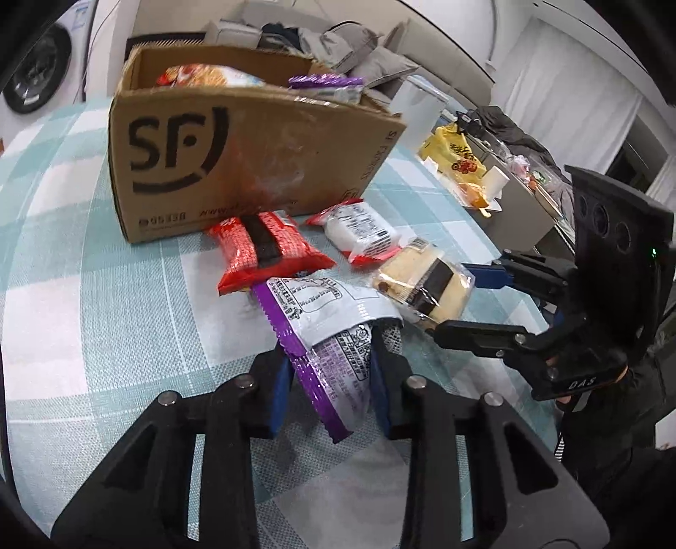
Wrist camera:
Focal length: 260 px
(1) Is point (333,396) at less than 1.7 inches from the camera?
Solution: No
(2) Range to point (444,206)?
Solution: In this image, the depth of point (444,206) is roughly 14.4 inches.
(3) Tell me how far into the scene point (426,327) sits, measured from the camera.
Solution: Along the camera's viewing axis, point (426,327) is 5.7 inches out.
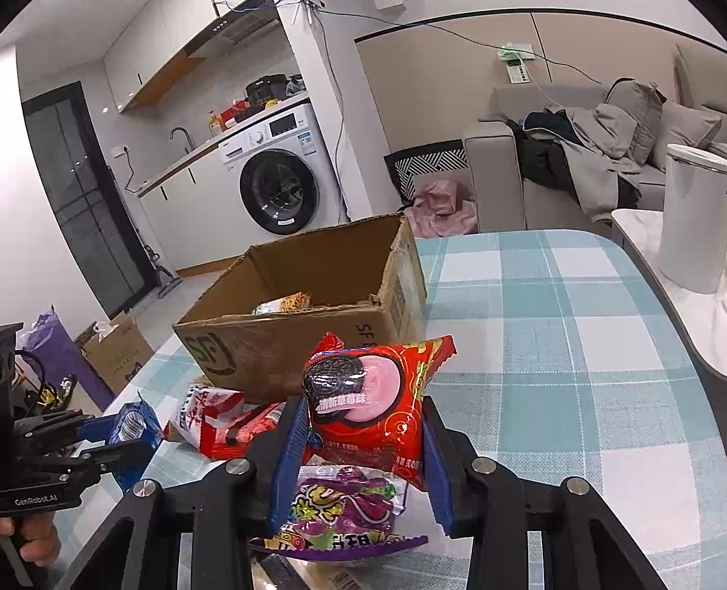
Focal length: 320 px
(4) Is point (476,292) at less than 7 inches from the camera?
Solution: No
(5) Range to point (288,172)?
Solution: In this image, the depth of point (288,172) is roughly 62.7 inches.
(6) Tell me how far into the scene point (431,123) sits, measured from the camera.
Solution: Along the camera's viewing axis, point (431,123) is 66.0 inches out.
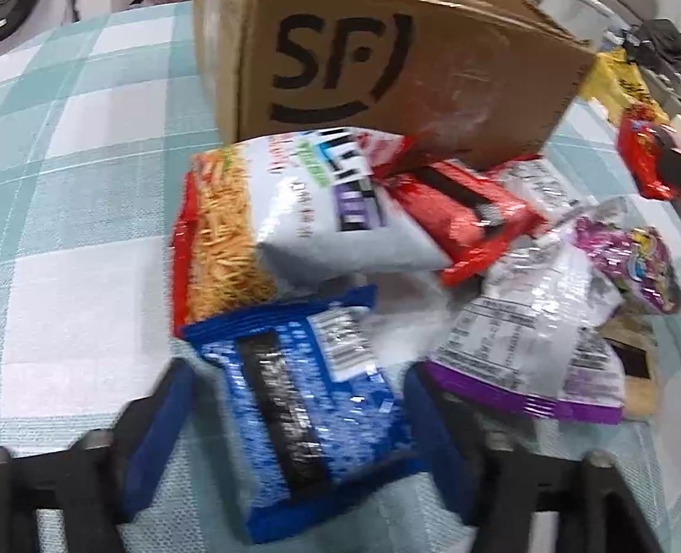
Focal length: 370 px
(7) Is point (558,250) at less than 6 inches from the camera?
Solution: Yes
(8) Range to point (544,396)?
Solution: In this image, the depth of point (544,396) is roughly 4.3 inches.
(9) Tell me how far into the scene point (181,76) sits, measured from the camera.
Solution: Along the camera's viewing axis, point (181,76) is 8.7 inches out.
